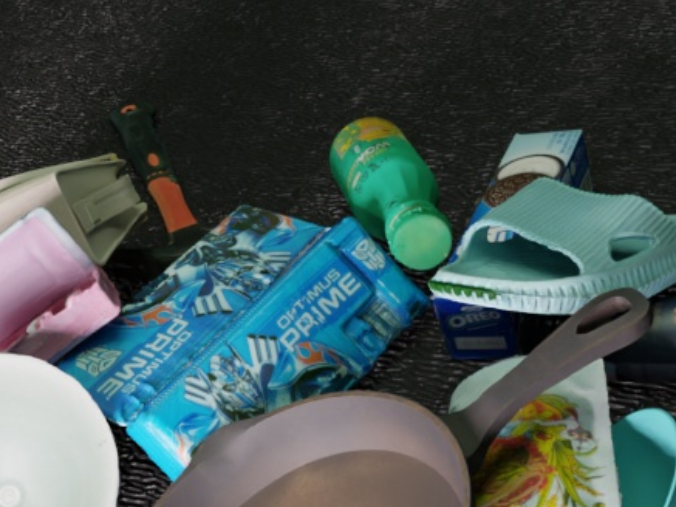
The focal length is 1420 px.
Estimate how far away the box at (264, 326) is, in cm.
97.3
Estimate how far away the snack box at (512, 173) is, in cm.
103.9
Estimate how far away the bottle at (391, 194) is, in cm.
109.4
